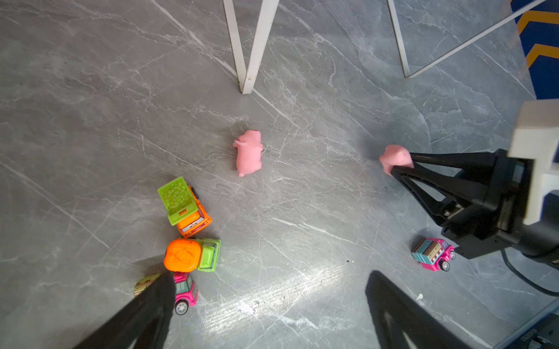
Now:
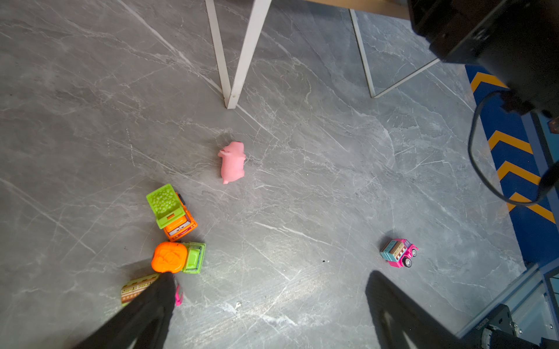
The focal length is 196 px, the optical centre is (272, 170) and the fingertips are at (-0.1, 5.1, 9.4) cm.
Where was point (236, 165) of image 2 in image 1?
[252, 156]
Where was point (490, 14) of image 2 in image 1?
out of view
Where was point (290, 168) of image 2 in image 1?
[312, 159]
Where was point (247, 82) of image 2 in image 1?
[263, 63]
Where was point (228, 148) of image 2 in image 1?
[243, 137]
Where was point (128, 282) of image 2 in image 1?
[142, 279]
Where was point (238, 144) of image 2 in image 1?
[255, 133]
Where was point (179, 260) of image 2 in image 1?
[192, 259]
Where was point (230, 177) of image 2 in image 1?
[245, 169]
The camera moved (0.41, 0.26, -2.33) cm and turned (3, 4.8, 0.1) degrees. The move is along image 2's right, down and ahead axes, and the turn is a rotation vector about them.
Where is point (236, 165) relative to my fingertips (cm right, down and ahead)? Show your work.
In image 1: (252, 156)
Lens distortion: small
With the camera's turn undone = (252, 156) rotated by (-3, -4.8, -0.1) degrees = (235, 166)
Disparity in x = 235 − 236 = -1 px, too small to triangulate
Estimated depth ≈ 22.9 cm
Right of the camera = (x − centre x) × depth ÷ focal length = (236 − 272) × 22.9 ÷ 196 = -4.2 cm
Down from the camera = (y − centre y) × depth ÷ focal length = (165 − 170) × 22.9 ÷ 196 = -0.6 cm
Offset = (right, down, depth) − fingertips = (-4.2, -0.6, 22.9) − (-0.1, 5.1, 9.4) = (-4.1, -5.7, 13.5) cm
Between the fingers? no
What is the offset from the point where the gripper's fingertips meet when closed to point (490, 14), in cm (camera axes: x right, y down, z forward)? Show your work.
In image 1: out of view, so can't triangulate
Estimated depth ≈ 10.6 cm
Right of the camera ≈ 11.8 cm
Down from the camera ≈ -7.9 cm
Offset = (right, down, depth) − fingertips = (11.8, -7.9, 10.6) − (-0.1, 5.1, 9.4) = (11.9, -13.0, 1.2) cm
Between the fingers? no
